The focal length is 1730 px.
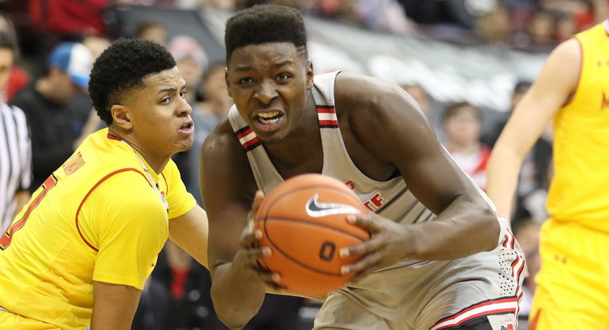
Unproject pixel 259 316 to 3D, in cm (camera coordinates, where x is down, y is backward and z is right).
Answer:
(114, -1302, -34)

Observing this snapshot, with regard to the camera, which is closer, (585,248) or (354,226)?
(354,226)

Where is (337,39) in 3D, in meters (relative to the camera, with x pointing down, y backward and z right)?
(-1.61, -22.12, 0.42)

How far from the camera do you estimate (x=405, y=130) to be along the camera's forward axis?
6812 millimetres

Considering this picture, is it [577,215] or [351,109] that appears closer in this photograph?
[351,109]

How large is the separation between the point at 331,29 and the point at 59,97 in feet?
29.2

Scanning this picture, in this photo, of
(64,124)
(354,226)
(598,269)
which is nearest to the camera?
(354,226)

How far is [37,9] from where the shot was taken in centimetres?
1786

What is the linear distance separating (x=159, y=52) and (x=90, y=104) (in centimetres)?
665

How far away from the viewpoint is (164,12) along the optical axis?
61.2ft

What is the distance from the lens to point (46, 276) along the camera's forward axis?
23.5ft

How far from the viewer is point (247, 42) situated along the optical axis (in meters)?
6.77

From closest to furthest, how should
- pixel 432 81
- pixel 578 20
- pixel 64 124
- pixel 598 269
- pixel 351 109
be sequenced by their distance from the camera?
pixel 351 109 < pixel 598 269 < pixel 64 124 < pixel 432 81 < pixel 578 20

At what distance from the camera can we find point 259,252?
5.89 metres

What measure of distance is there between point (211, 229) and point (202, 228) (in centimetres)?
149

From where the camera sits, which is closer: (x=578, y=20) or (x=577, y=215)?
(x=577, y=215)

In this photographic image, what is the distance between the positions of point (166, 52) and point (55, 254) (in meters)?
1.11

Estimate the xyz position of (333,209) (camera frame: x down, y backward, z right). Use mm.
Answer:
(151, -5891, 100)

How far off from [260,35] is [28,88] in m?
8.36

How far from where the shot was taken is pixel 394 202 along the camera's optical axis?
753 cm

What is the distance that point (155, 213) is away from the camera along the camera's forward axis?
705 centimetres

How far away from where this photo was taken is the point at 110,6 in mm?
18047

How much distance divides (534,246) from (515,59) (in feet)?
37.0
